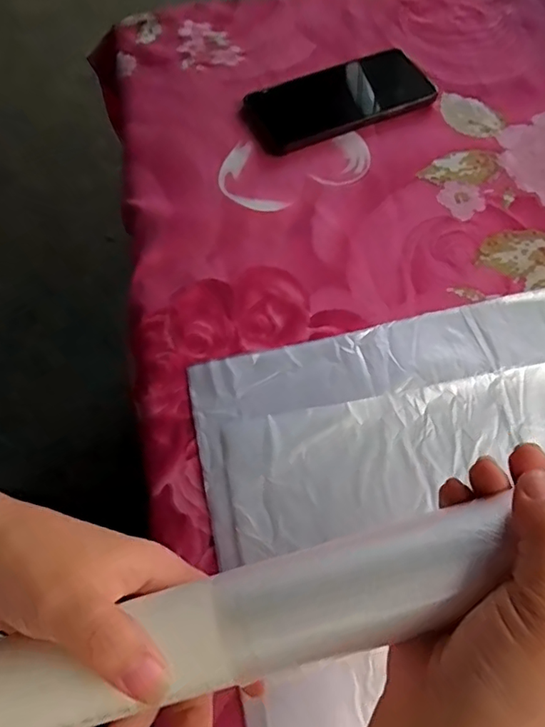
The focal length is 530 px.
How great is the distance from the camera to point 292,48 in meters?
0.51

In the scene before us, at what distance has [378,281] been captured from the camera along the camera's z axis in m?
0.39

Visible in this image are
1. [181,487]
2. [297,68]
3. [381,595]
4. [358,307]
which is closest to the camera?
[381,595]

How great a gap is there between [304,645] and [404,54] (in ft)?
1.64

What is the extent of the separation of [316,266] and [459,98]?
0.737 ft

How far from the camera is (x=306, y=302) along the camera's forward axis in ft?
1.27

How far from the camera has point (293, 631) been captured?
0.631ft

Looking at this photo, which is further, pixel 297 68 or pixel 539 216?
pixel 297 68

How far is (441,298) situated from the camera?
388 millimetres

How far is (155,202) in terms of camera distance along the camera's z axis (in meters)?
0.43

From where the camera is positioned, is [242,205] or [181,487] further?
[242,205]

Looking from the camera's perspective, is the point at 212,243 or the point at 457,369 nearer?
the point at 457,369

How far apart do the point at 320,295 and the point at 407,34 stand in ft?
1.02

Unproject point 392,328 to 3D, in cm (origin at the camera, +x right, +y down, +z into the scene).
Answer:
(8.4, -2.4, 37.5)

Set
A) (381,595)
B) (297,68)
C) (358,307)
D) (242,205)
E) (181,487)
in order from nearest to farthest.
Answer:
1. (381,595)
2. (181,487)
3. (358,307)
4. (242,205)
5. (297,68)

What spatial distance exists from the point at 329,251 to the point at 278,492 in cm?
18.6

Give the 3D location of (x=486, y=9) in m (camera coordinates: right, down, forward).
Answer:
(0.213, -0.351, 0.530)

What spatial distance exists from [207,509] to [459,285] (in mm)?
238

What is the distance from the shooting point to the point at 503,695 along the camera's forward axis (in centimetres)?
16.7

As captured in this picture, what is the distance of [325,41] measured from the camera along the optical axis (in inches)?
20.14

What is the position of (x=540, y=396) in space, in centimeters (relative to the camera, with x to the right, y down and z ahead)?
(17.6, 2.2, 35.0)

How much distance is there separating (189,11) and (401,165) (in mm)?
280

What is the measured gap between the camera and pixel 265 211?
1.386ft
